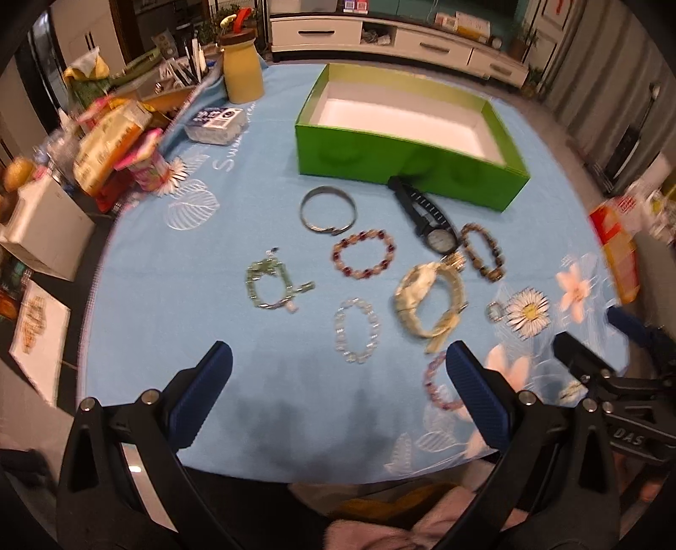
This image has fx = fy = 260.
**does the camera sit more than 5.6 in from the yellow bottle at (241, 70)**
Yes.

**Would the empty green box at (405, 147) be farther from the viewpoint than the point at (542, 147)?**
No.

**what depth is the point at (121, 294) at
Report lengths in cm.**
21.8 cm.

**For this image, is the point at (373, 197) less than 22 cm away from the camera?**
No.

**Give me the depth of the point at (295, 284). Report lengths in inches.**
9.4 in.

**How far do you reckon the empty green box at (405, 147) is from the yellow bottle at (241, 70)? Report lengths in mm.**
324 mm.

